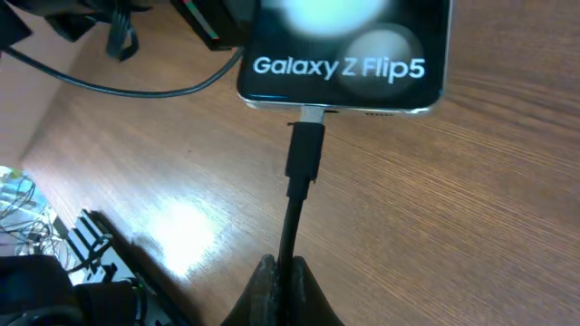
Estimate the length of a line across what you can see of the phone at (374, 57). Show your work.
True span: about 7.0 cm
Edges: (243, 57), (446, 57)
Span in pixels = 446 - 243 = 203 px
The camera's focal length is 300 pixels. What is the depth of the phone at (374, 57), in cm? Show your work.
Depth = focal length * true span / span in pixels = 300 * 7.0 / 203 = 10.3 cm
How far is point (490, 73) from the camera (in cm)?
26.2
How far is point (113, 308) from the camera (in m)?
0.30
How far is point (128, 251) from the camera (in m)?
0.41
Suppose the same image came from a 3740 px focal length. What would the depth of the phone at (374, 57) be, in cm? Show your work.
Depth = focal length * true span / span in pixels = 3740 * 7.0 / 203 = 129.0 cm
